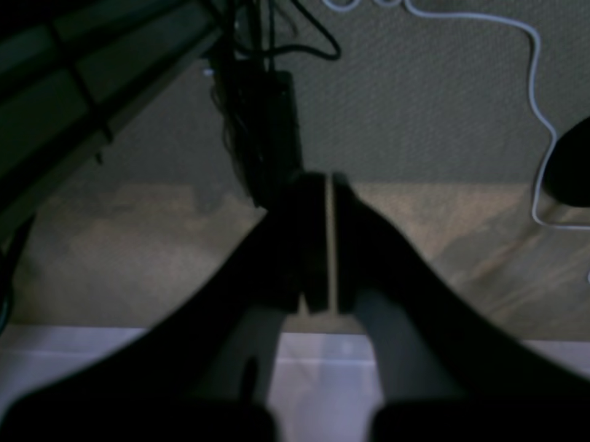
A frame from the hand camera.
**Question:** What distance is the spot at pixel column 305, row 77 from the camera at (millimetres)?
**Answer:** 539 mm.

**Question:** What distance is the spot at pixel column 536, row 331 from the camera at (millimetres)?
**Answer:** 927 mm.

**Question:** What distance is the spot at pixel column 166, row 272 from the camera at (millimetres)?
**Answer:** 905 mm.

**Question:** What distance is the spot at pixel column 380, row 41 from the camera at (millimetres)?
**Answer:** 495 mm.

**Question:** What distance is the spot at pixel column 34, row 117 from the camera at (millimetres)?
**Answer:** 145 mm.

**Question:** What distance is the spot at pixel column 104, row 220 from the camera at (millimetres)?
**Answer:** 807 mm.

